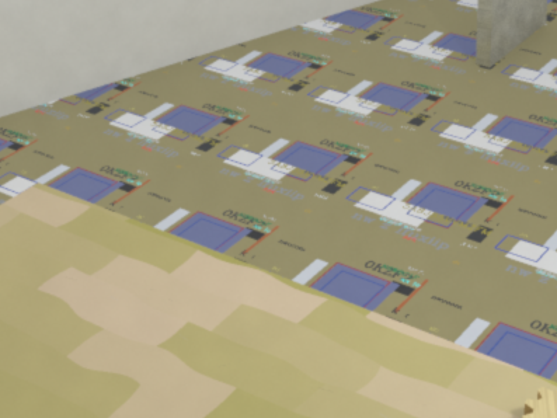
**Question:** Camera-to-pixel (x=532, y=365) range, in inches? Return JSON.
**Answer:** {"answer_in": 77.6}

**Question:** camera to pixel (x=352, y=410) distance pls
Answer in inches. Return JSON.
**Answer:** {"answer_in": 20.9}

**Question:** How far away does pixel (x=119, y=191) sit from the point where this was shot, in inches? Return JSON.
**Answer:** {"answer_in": 100.0}

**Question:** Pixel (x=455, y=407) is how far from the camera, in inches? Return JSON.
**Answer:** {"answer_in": 20.8}

